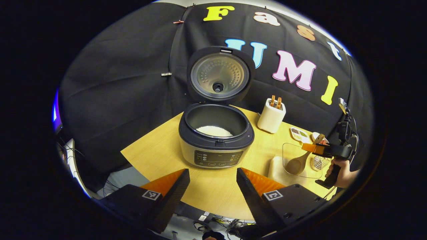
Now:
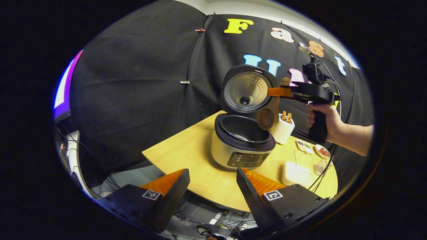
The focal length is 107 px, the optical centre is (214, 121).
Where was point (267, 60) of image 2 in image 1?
[252, 43]
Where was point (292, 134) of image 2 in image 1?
[284, 121]
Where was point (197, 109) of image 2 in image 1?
[183, 99]
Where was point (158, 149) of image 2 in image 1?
[135, 147]
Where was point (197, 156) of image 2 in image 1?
[170, 154]
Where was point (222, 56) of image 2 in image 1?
[203, 43]
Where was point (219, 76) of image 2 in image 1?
hidden
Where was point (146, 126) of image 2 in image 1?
[132, 123]
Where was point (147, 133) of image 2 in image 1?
[135, 130]
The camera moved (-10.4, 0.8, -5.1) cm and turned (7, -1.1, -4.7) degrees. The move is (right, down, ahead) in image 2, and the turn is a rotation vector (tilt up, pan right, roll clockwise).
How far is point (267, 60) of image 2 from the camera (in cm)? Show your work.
Match in image 1: (252, 43)
Lens distortion: too large to triangulate
Depth by eye ≈ 68.7 cm
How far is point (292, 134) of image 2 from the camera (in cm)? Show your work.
Match in image 1: (284, 121)
Lens distortion: too large to triangulate
Depth by eye ≈ 77.5 cm
